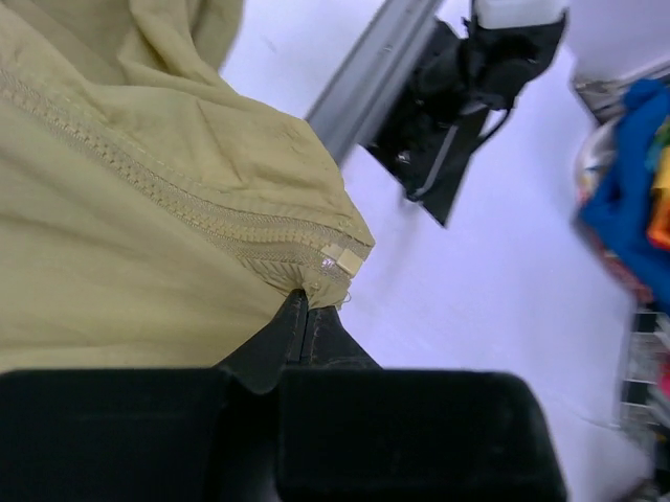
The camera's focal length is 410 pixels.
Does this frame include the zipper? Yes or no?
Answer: yes
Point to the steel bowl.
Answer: not in this picture
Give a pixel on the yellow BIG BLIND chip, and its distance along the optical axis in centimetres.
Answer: no yellow BIG BLIND chip in view
